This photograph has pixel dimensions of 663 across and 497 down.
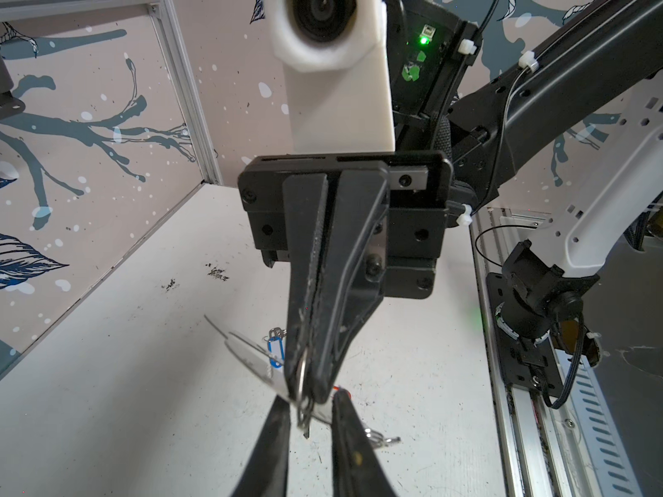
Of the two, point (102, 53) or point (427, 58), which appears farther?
point (102, 53)

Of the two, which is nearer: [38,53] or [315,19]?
[315,19]

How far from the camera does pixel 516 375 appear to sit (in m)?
0.42

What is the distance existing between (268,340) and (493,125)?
0.40 meters

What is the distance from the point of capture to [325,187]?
11.8cm

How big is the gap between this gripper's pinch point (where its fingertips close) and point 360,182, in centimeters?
7.9

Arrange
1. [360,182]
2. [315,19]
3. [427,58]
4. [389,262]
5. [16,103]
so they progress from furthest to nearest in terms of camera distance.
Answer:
[16,103]
[427,58]
[389,262]
[360,182]
[315,19]

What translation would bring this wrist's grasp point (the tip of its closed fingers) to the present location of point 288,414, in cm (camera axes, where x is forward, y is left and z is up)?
(-1.3, 0.4, 0.4)

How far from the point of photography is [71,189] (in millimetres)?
488

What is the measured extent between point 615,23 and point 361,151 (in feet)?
0.68

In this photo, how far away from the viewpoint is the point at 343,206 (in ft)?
0.36

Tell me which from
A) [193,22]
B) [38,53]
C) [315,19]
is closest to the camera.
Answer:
[315,19]

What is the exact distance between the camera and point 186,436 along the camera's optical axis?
1.173 feet

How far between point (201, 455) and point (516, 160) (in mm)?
449

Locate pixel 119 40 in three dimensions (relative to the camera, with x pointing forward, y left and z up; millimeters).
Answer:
(521, 427, 391)

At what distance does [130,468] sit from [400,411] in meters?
0.35

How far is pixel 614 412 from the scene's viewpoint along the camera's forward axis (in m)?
0.40

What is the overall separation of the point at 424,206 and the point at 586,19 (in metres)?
0.21

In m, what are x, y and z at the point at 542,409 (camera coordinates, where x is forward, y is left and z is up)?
(0.397, -0.275, -0.198)

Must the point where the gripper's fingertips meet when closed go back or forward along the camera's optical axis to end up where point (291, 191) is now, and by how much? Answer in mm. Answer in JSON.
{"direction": "forward", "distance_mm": 24}

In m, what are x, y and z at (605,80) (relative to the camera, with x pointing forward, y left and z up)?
(0.209, -0.189, 0.110)

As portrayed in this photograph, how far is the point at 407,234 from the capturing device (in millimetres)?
143

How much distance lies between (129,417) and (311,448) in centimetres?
25.5

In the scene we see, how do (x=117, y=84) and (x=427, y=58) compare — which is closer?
(x=427, y=58)

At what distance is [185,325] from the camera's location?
46.9 cm

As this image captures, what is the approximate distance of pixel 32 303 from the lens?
455mm

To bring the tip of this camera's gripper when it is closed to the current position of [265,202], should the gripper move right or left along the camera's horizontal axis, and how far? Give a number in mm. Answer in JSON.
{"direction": "left", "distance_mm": 25}
